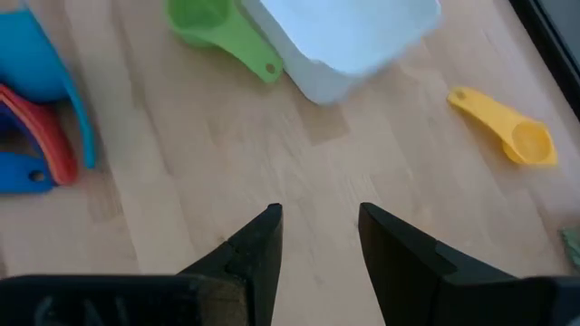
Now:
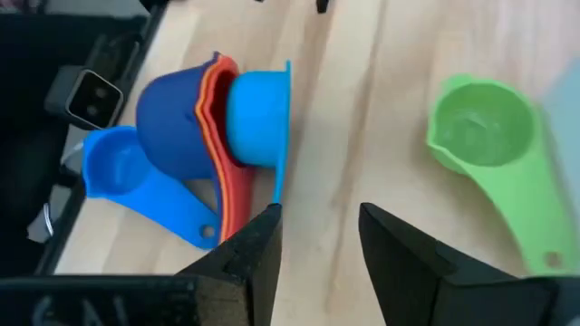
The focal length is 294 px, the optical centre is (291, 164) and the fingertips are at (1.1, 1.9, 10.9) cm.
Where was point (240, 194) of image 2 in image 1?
[53, 134]
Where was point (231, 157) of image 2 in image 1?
[25, 99]
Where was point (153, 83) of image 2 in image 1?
out of view
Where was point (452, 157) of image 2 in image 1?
[197, 33]
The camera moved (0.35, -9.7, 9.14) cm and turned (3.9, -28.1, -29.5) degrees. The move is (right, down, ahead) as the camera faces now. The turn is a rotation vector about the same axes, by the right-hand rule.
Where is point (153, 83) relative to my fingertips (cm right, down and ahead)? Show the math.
Match in image 1: out of view, so can't triangulate
Depth ≈ 19.8 cm
Right of the camera = (x − centre x) × depth ÷ focal length = (153 − 291) × 19.8 ÷ 294 = -9.3 cm
Down from the camera = (y − centre y) × depth ÷ focal length = (83 − 164) × 19.8 ÷ 294 = -5.5 cm
From the fingertips = (right, down, depth) − fingertips = (-9.3, -5.5, 19.8) − (1.1, 1.9, 10.9) = (-10.4, -7.4, 8.9) cm
Is that point where the fingertips would close? no
